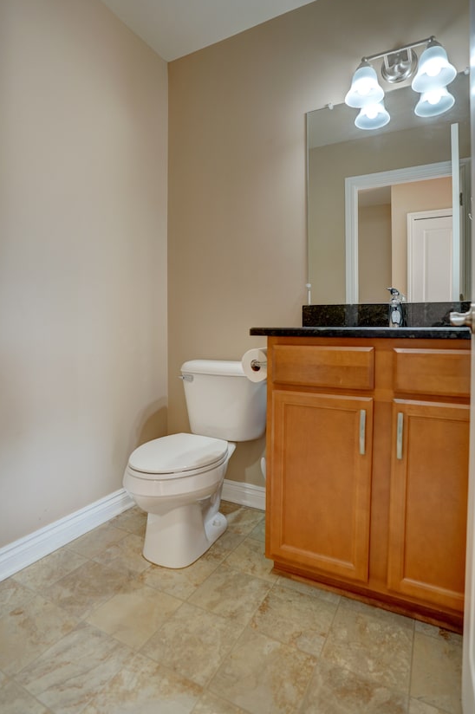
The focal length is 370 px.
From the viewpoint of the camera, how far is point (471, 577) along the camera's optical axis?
82cm

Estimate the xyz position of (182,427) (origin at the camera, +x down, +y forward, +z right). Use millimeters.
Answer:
(410, 2170, -325)

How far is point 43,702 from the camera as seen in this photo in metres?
0.95

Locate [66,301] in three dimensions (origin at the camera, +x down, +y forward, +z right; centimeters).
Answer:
(-25, 159, -75)

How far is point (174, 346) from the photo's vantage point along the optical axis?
2.16 meters

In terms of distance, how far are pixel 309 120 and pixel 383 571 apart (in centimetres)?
187

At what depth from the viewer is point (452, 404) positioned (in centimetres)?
105

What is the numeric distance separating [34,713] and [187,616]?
0.45 meters

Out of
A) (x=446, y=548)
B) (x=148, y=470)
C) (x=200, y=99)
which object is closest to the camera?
(x=446, y=548)

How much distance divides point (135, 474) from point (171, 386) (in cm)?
87

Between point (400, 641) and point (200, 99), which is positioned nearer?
point (400, 641)

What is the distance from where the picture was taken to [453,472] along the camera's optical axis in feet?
3.46

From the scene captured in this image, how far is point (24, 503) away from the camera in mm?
1480

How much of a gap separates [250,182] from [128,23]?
3.33 feet

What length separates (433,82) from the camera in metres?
1.44

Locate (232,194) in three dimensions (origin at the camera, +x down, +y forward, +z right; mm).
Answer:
(-872, 1916, -26)

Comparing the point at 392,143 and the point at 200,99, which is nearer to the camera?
the point at 392,143

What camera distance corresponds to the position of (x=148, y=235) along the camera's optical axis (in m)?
2.02

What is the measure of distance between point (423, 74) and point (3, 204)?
1735 mm

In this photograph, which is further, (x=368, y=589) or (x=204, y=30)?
(x=204, y=30)

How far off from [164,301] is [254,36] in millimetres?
1455

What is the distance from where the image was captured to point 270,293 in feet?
6.06

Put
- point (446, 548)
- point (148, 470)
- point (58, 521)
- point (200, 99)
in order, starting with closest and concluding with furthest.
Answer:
point (446, 548) → point (148, 470) → point (58, 521) → point (200, 99)
